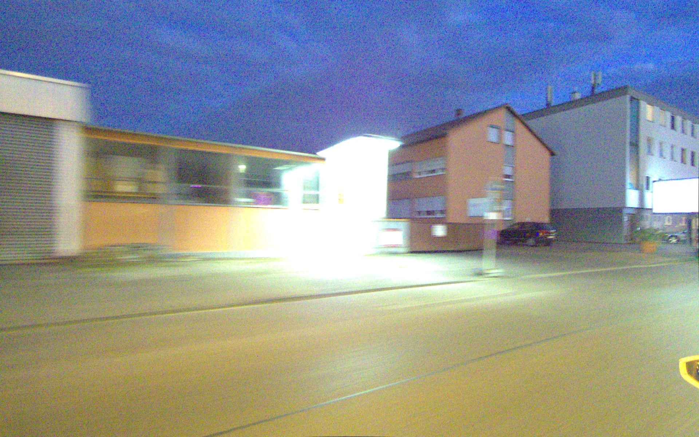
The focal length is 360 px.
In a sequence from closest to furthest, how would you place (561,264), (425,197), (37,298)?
1. (37,298)
2. (561,264)
3. (425,197)

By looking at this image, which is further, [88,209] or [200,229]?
[200,229]

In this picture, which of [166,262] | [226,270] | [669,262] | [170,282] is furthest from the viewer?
[669,262]

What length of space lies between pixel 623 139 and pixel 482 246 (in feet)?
66.5

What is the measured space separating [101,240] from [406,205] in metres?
22.3

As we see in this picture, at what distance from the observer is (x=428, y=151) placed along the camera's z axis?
27.7 m

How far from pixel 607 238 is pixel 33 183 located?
126ft

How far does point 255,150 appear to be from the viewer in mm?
14152

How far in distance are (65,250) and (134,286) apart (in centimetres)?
521

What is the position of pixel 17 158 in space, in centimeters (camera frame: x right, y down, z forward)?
(-1013, -181, 1085)

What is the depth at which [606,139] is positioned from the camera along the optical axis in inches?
1273

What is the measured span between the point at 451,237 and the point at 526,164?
15.0 metres

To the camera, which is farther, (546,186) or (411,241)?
(546,186)

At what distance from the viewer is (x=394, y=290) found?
885cm

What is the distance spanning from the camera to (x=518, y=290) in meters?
8.65

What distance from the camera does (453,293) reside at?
8.46 m

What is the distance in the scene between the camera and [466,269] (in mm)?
12804

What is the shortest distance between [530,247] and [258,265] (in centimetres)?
1782

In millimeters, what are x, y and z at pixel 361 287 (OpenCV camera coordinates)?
(223, 1567, 8780)

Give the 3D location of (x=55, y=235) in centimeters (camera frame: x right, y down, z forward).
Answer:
(-941, 43, 1136)

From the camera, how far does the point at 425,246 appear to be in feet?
63.7

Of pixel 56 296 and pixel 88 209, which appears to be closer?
pixel 56 296

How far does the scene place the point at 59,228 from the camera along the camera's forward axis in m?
11.4
